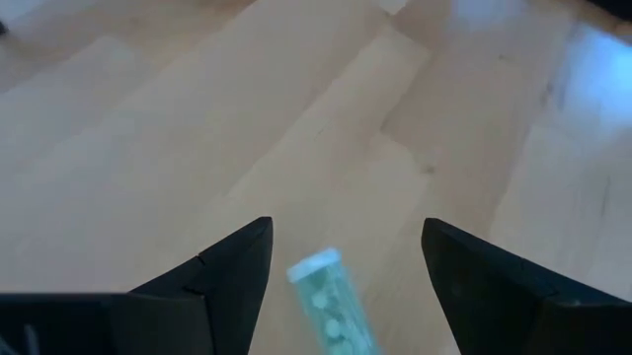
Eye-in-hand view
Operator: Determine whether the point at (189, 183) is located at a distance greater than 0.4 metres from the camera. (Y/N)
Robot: N.
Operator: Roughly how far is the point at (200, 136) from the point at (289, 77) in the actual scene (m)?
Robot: 0.076 metres.
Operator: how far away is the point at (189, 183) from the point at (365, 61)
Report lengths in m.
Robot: 0.159 metres.
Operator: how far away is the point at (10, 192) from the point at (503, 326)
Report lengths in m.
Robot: 0.222 metres.
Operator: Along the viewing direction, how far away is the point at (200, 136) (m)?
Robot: 0.196 metres.
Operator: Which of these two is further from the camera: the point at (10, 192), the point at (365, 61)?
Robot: The point at (365, 61).
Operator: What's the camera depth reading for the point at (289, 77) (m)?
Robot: 0.227 metres.
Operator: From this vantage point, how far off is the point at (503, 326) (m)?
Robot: 0.066 metres.
